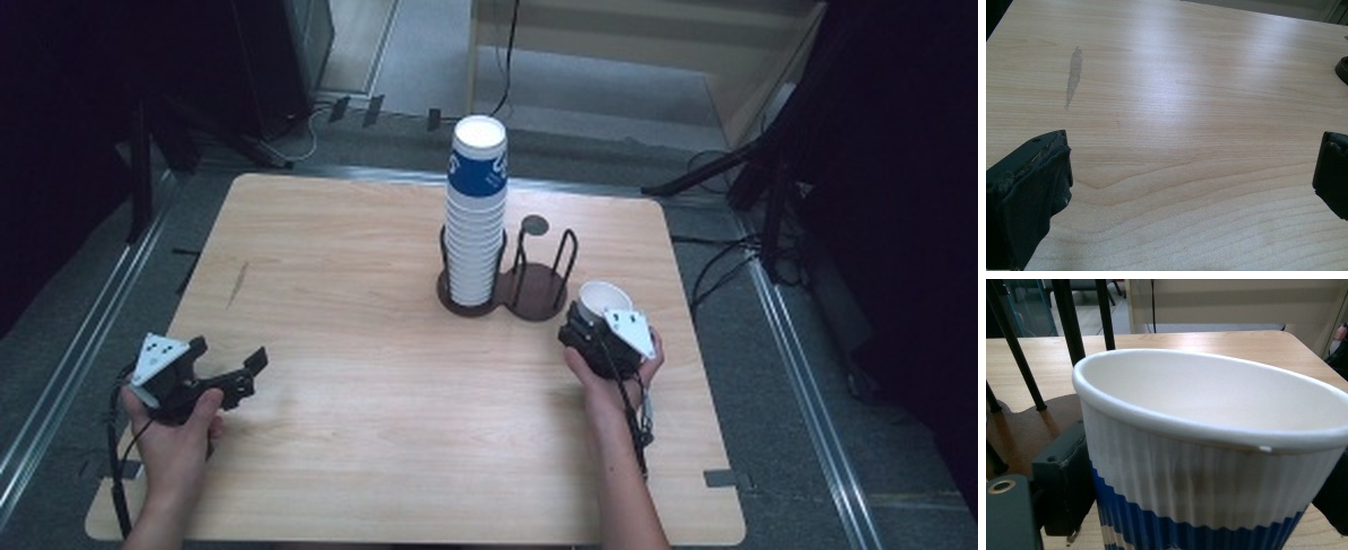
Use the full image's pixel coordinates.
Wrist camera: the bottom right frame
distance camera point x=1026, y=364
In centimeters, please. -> 18.2
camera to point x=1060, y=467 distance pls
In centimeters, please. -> 6.5
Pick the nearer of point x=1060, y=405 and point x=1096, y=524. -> point x=1096, y=524
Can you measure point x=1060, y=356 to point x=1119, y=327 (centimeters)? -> 221.5
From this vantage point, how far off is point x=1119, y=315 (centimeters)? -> 268.4
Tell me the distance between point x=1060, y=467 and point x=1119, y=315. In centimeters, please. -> 287.9
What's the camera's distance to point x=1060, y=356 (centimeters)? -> 31.8
